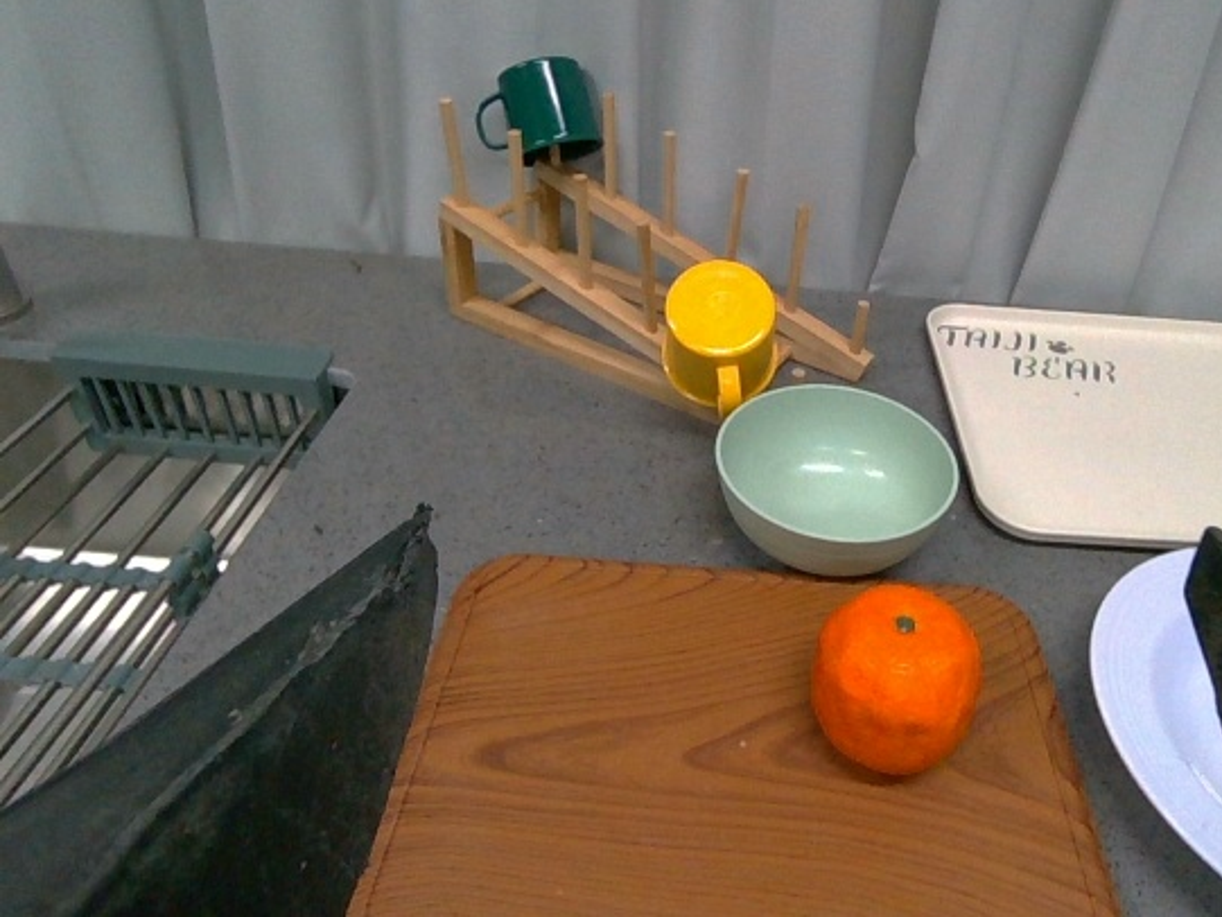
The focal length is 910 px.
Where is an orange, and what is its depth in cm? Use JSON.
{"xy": [897, 676], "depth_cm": 36.4}
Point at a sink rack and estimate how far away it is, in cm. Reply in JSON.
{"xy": [138, 488], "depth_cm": 64.1}
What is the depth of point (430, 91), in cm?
73.7
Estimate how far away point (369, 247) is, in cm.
81.8
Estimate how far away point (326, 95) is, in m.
0.74
